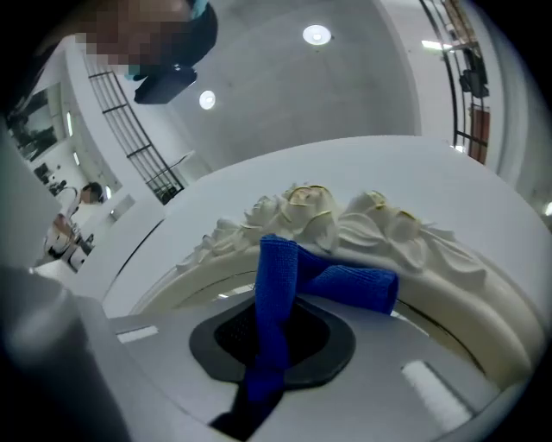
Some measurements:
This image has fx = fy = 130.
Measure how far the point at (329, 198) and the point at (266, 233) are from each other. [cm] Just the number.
6.6
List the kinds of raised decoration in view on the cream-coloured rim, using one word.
Flowers
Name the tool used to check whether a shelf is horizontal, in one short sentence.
A spirit level is used to check that a shelf is horizontal.
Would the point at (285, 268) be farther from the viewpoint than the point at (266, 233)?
no
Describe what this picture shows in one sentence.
A fisheye view shows a blue cloth at the gripper in front of a cream, gold-trimmed object with raised flowers on a white surface, with people and ceiling lights in a bright room beyond.
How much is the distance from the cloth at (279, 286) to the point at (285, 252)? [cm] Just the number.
2.1
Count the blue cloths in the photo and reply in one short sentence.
There is one blue cloth.
